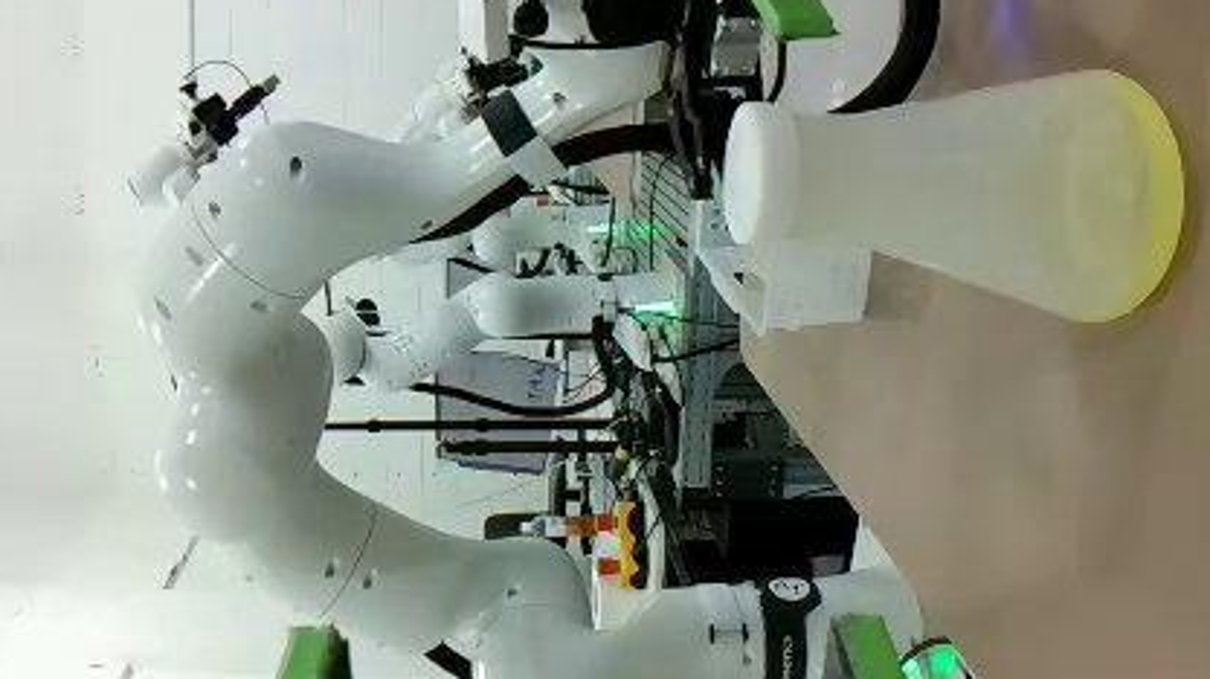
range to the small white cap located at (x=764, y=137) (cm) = 35.2
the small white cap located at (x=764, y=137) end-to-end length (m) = 0.049
